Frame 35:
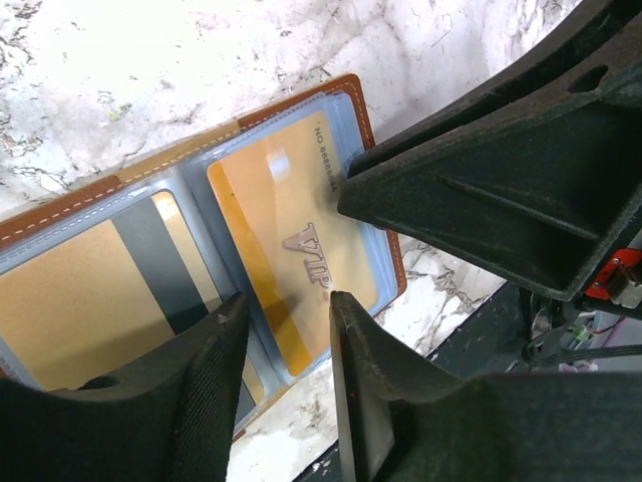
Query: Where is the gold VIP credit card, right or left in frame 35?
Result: Left.
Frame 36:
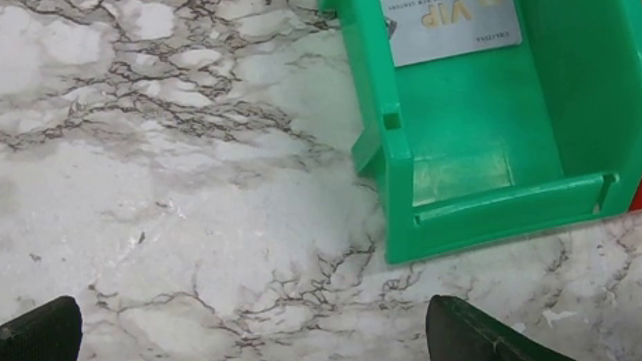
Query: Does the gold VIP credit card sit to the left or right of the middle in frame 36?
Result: Right.
